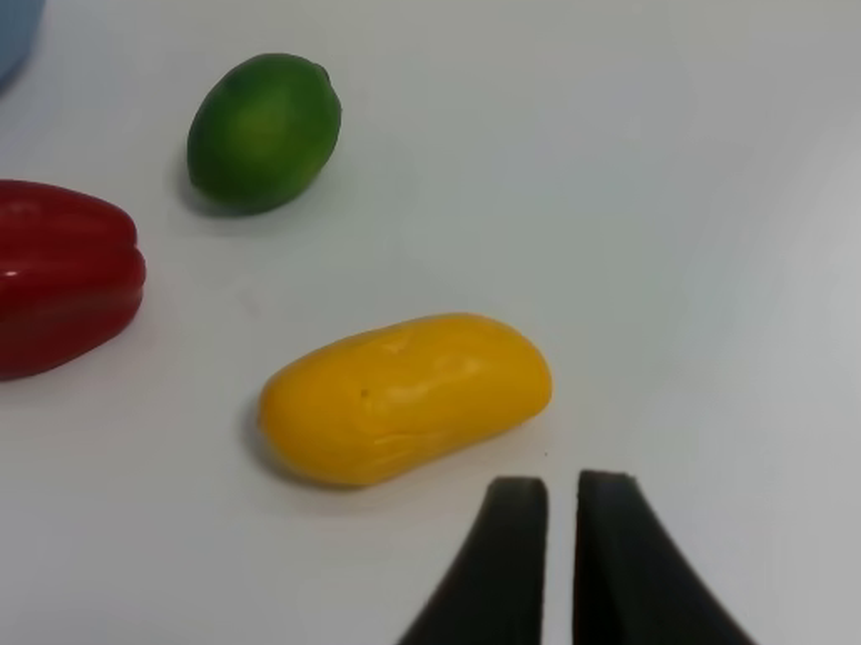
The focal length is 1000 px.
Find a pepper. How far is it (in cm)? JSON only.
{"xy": [59, 271], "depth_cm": 38.9}
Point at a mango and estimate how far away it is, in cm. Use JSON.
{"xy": [405, 398], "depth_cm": 37.0}
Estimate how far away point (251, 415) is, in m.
0.413
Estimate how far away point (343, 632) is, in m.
0.355
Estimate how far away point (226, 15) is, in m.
0.593
